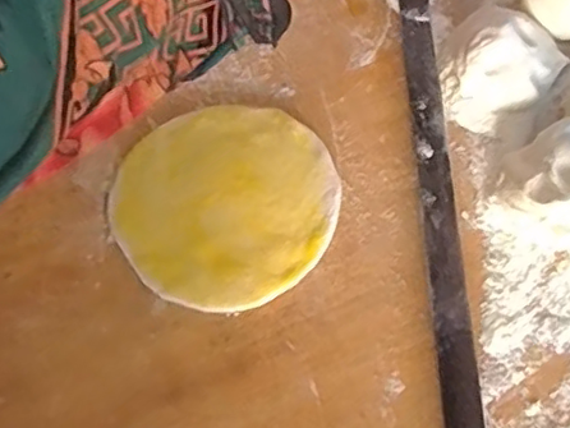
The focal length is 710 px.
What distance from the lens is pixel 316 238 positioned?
429 mm

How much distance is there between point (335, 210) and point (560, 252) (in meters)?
0.138

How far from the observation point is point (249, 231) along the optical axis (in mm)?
435

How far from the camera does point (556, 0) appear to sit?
43.2cm

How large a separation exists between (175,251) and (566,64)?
10.77 inches

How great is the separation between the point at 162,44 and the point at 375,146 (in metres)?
0.196

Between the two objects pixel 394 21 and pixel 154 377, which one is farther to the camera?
pixel 394 21

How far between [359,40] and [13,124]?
0.289 meters

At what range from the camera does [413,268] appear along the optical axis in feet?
1.395

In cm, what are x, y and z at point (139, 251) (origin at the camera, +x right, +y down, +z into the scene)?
(-8.1, 1.9, 44.4)

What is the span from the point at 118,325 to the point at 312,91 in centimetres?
17.9

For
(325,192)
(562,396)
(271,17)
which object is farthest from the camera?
(325,192)

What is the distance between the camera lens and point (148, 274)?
44.0 centimetres

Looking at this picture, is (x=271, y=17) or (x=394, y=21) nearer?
(x=271, y=17)

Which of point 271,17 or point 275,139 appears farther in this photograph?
point 275,139

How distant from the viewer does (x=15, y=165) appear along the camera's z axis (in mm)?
244

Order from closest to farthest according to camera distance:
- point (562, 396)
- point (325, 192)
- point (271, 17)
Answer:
point (271, 17)
point (562, 396)
point (325, 192)

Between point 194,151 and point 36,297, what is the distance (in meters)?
0.119

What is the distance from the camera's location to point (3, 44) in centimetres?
22.0

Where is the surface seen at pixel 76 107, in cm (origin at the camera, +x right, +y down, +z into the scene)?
(-6.6, -3.5, 24.3)

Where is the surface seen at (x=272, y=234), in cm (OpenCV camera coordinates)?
(-0.6, 1.1, 43.2)

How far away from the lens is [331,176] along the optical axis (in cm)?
43.9

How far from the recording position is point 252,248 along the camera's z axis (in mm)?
432
